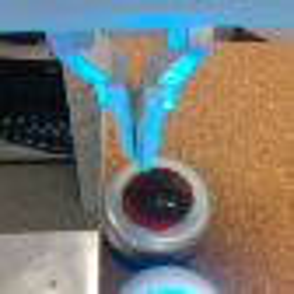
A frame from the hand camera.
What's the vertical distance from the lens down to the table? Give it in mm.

232 millimetres

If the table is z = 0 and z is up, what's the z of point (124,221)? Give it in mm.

38 millimetres

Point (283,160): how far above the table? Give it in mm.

0 millimetres

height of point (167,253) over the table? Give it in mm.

33 millimetres

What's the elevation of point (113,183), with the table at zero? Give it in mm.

37 millimetres

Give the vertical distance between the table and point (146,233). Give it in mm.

39 millimetres

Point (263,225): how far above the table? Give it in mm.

0 millimetres

